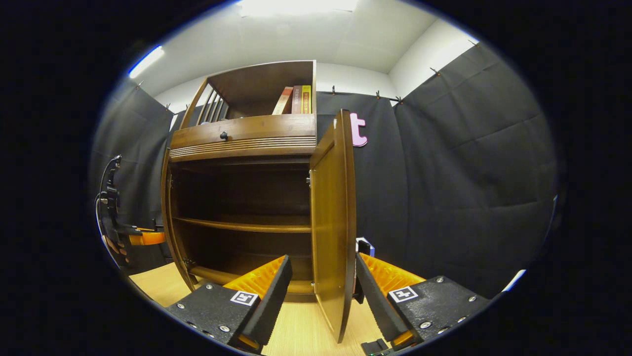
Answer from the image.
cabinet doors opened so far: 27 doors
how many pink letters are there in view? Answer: there is one pink letter.
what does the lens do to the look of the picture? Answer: strong fisheye distortion with black edges
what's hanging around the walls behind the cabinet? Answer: dark black cloth is hung up around the walls.
Is the surface at (436,99) further back in the scene than the inner shelf at (242,225)? Write 1 for yes and 0 for no. Answer: 1
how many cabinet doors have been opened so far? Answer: 27 doors
Which one is closer to the lens, the surface at (235,106) or the brown wooden shoe cabinet at (246,141), in this image? Answer: brown wooden shoe cabinet at (246,141)
is the camera less than 400 mm away from the surface at (375,245)
Write 1 for yes and 0 for no. Answer: 0
